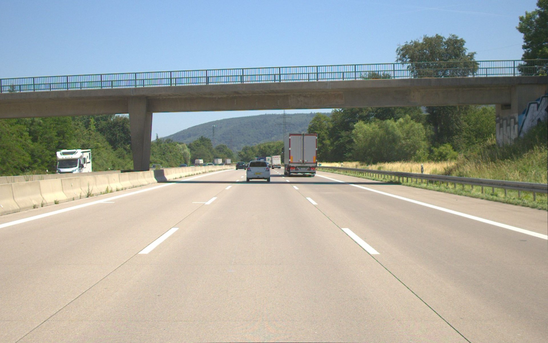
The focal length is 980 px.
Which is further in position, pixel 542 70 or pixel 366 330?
pixel 542 70

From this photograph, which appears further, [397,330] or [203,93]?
[203,93]

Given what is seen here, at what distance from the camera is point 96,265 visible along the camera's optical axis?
14076mm

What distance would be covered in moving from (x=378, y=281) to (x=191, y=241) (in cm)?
651

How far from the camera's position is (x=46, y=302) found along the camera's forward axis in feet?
34.3

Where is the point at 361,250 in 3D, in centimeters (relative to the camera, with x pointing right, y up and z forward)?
(150, -138, 1646)

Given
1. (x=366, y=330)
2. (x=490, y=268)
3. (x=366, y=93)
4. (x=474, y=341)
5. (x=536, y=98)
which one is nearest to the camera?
(x=474, y=341)

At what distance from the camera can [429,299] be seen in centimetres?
1083

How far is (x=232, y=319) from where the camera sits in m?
9.31

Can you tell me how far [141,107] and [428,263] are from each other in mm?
53829

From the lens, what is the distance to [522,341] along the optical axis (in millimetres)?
8242

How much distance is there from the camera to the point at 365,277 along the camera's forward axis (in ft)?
41.7

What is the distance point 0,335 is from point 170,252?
757 centimetres

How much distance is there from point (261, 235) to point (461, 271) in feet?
22.7

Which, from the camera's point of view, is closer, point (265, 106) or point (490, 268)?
point (490, 268)

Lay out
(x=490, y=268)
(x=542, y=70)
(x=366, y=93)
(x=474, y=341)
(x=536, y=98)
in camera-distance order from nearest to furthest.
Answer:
(x=474, y=341) → (x=490, y=268) → (x=536, y=98) → (x=366, y=93) → (x=542, y=70)

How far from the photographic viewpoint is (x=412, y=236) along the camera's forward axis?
63.8 feet

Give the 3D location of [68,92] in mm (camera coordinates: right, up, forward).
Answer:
(-13886, 5093, 66752)

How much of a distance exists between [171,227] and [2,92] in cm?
4938

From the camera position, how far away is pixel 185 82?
65.1 meters

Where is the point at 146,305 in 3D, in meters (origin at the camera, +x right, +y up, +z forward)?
(-1.32, -1.44, 10.28)

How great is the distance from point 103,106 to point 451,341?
6170cm

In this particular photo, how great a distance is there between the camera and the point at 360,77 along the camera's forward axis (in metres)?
62.4
